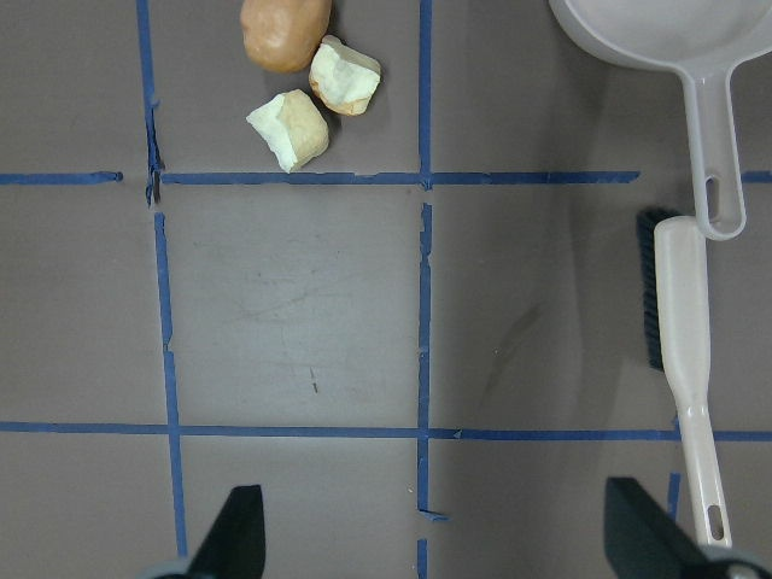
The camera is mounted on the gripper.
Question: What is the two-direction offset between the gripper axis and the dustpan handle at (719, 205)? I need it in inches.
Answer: To line the gripper up with the dustpan handle at (719, 205) in its own frame, it should move 9.0in right and 3.6in up.

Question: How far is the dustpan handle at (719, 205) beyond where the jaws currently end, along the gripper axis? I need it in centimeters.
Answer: The forward offset of the dustpan handle at (719, 205) from the gripper's fingertips along the tool axis is 26.5cm.

